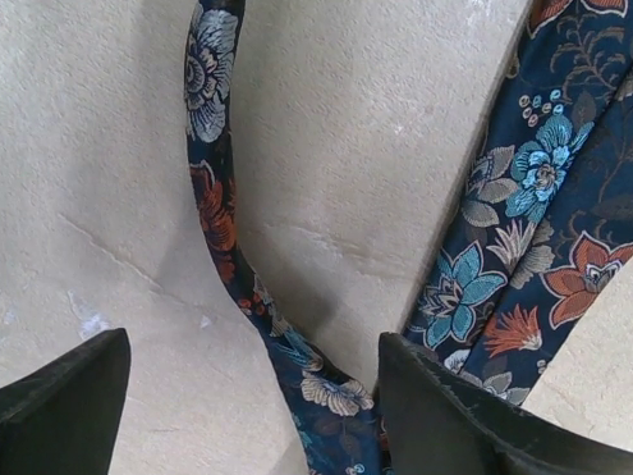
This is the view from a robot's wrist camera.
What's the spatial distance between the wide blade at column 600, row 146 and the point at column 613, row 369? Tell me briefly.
approx 3.7 in
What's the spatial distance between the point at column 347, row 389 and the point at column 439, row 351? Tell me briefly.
approx 1.3 in
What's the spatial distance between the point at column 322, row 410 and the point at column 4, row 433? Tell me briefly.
approx 4.4 in
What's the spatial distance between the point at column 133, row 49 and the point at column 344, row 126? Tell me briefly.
approx 2.1 in
